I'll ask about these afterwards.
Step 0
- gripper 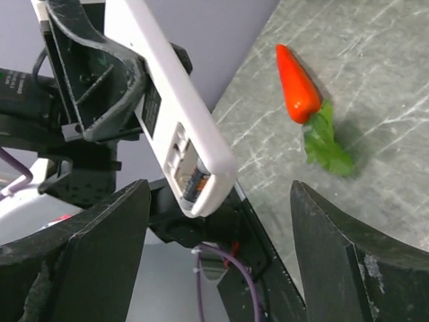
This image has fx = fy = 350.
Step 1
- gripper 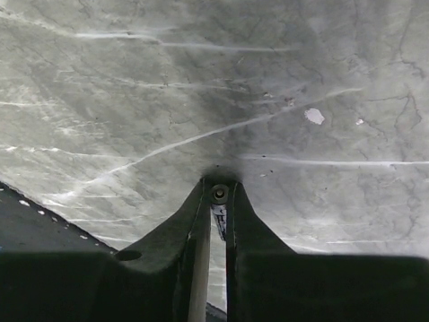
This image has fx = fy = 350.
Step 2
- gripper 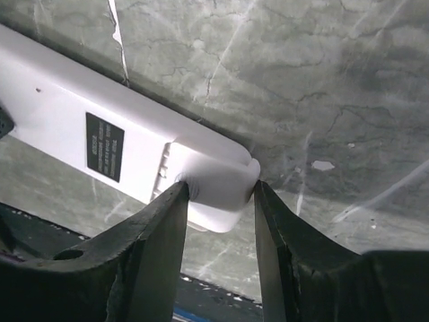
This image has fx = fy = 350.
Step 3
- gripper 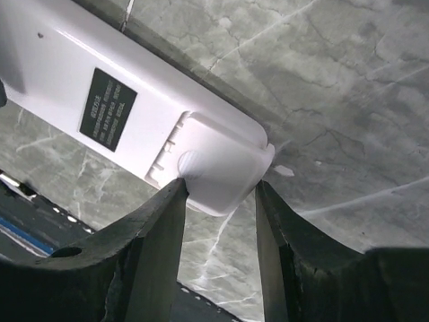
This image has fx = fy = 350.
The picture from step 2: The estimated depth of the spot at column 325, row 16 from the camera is 9.8 cm.
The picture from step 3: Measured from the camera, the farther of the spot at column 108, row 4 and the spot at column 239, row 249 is the spot at column 239, row 249.
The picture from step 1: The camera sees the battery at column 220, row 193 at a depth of 12.9 cm.
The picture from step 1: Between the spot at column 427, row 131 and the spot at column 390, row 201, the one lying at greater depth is the spot at column 390, row 201.
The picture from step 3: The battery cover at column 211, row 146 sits 13.0 cm from the camera.
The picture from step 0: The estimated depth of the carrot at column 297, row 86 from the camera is 47.4 cm.
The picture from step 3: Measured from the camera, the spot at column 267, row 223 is 9.8 cm away.
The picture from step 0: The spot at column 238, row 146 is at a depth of 61.5 cm.
